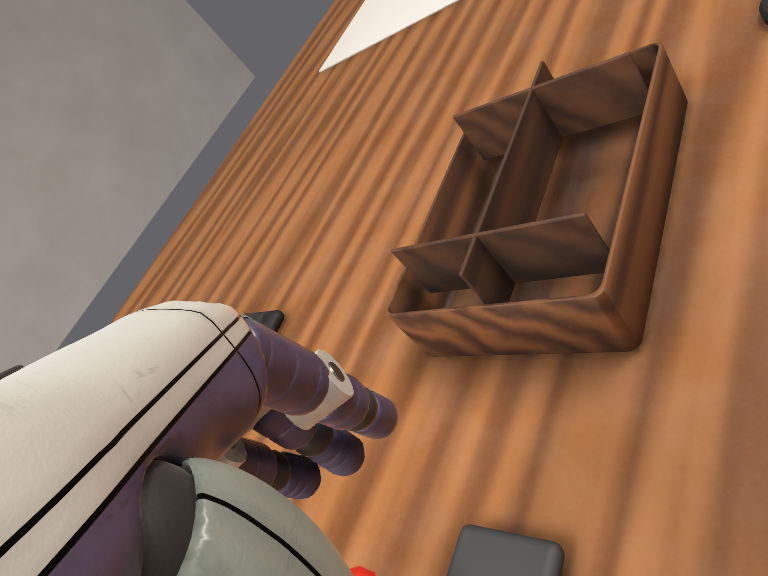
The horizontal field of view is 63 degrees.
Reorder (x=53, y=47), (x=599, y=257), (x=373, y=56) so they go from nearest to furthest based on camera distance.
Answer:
1. (x=599, y=257)
2. (x=373, y=56)
3. (x=53, y=47)

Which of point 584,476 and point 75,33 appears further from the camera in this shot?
point 75,33

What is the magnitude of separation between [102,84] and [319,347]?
13.927 ft

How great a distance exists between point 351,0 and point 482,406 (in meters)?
1.13

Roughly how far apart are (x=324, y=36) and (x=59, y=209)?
3230 mm

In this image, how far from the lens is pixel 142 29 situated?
14.352ft

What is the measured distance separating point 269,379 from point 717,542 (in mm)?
232

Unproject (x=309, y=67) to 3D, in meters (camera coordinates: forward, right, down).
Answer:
(1.172, -0.140, -0.415)

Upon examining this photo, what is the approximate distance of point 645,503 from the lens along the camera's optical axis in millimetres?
299

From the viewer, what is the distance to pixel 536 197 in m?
0.44

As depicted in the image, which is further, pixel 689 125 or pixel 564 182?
pixel 564 182

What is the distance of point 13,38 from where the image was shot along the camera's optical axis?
376.8 cm

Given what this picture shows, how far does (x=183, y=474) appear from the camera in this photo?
83mm

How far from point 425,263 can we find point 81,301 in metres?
3.98

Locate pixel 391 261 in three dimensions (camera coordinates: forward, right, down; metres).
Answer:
(0.573, 0.007, -0.024)

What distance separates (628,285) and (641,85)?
0.15 meters

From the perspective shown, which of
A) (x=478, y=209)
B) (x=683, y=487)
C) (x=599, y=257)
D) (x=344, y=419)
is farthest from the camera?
(x=478, y=209)

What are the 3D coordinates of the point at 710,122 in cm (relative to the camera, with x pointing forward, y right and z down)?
(42.9, 22.5, -11.4)

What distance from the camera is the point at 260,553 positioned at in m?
0.08

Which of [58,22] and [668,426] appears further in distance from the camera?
[58,22]

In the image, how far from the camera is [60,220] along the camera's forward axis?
386.1 cm

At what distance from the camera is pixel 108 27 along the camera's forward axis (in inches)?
165.34

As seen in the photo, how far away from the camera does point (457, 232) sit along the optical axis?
0.50m
